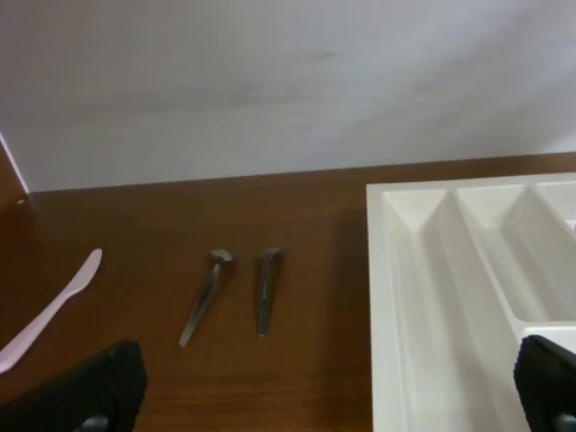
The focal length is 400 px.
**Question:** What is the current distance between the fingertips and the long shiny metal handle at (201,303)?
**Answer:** 302 mm

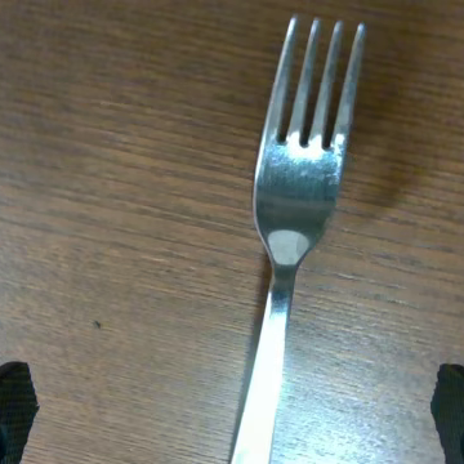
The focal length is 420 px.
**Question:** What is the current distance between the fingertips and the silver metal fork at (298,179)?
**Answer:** 63 mm

